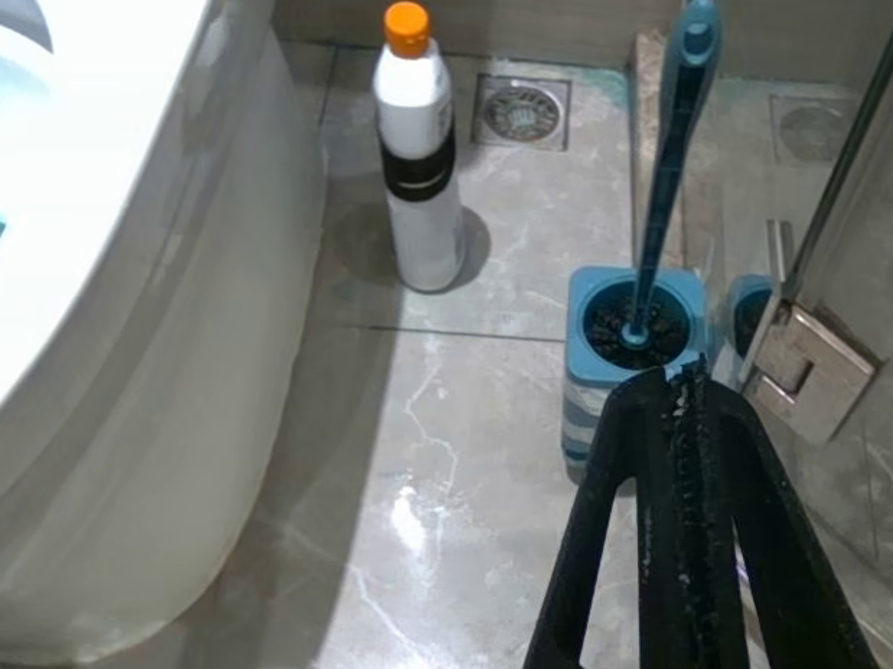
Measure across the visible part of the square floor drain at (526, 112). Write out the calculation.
Physical size ~ 9.5 cm
Edge pixels: (474, 109), (566, 116)
Size in pixels = sqrt((566 - 474)**2 + (116 - 109)**2) = 92 px
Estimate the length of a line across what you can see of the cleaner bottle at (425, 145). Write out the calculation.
Physical size ~ 5.5 cm
Edge pixels: (381, 150), (453, 142)
Size in pixels = sqrt((453 - 381)**2 + (150 - 142)**2) = 72 px
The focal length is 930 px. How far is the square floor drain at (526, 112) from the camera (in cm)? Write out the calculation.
Distance = focal length * physical size / size in pixels = 930 * 9.5 / 92 = 96.0 cm
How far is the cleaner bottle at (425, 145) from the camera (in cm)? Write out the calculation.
Distance = focal length * physical size / size in pixels = 930 * 5.5 / 72 = 71.0 cm
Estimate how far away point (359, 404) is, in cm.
79.2
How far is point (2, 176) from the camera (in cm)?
56.1
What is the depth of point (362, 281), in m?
0.845
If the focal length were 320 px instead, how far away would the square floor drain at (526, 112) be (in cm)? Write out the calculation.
Distance = focal length * physical size / size in pixels = 320 * 9.5 / 92 = 33.0 cm
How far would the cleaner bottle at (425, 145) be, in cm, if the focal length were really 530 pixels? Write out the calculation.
Distance = focal length * physical size / size in pixels = 530 * 5.5 / 72 = 40.5 cm
